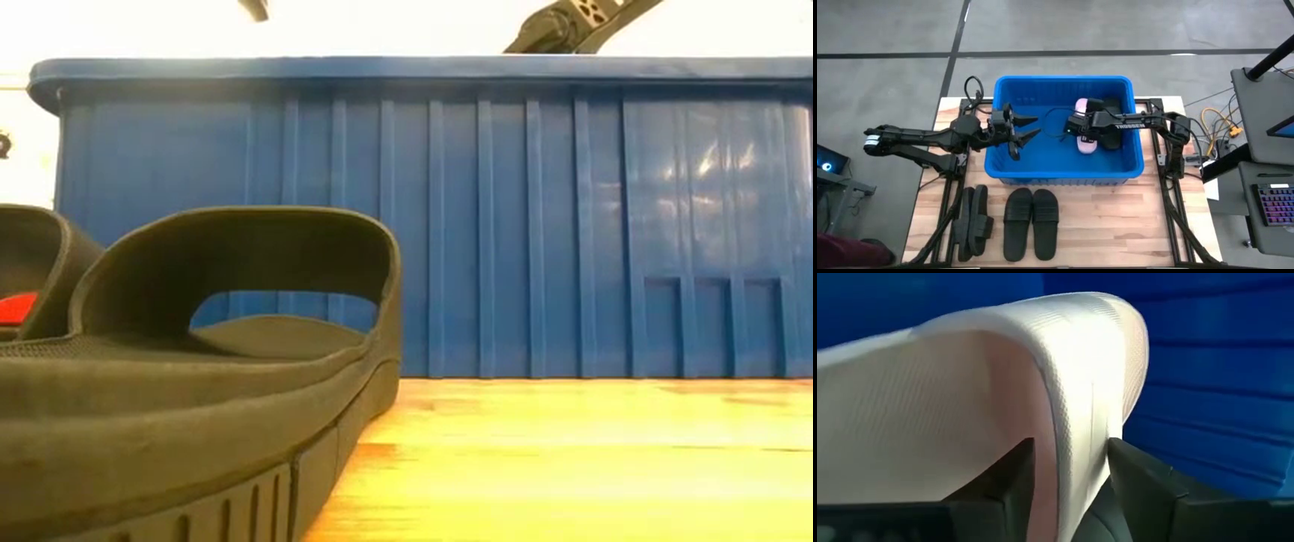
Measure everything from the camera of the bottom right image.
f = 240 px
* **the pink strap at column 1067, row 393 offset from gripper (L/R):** 0.6 centimetres to the left
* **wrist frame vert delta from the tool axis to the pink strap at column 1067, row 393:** 3.1 centimetres up
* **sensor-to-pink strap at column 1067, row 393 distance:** 8.3 centimetres
